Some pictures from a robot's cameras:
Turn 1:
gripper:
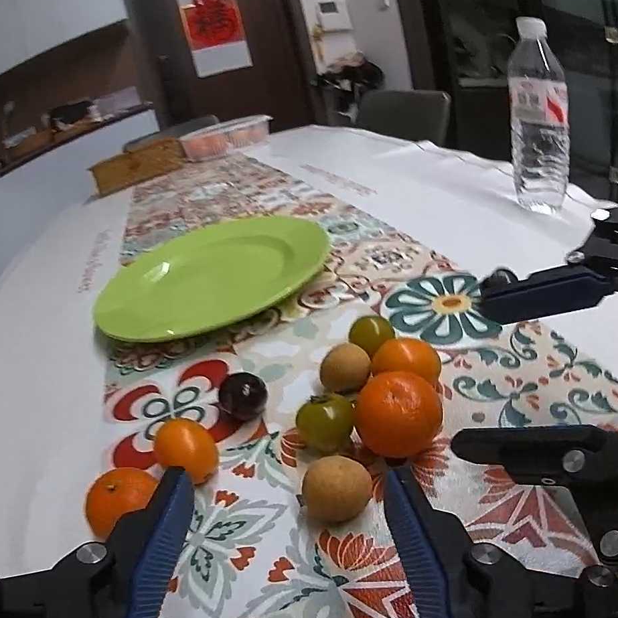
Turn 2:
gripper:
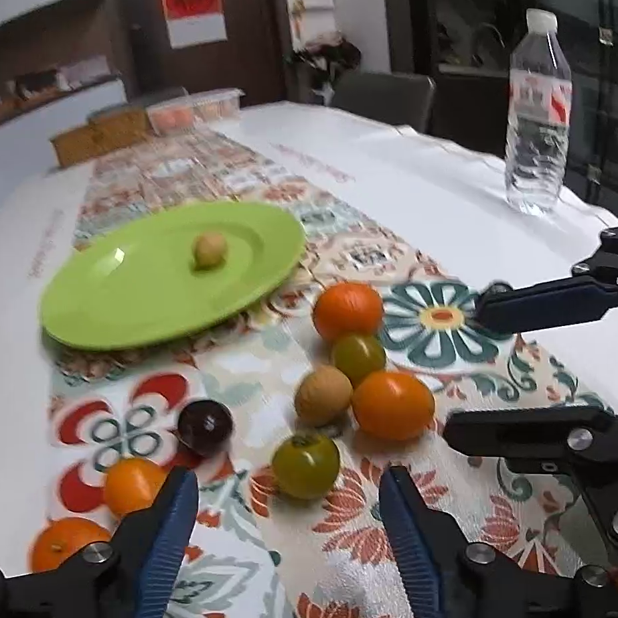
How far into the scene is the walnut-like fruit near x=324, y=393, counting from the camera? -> 184 mm
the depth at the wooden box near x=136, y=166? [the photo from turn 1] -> 966 mm
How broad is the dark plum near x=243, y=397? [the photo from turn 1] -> 26 mm
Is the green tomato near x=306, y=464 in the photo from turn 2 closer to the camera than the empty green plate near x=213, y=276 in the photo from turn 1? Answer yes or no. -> yes
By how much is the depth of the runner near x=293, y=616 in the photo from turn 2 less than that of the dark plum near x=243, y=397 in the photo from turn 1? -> 82 mm
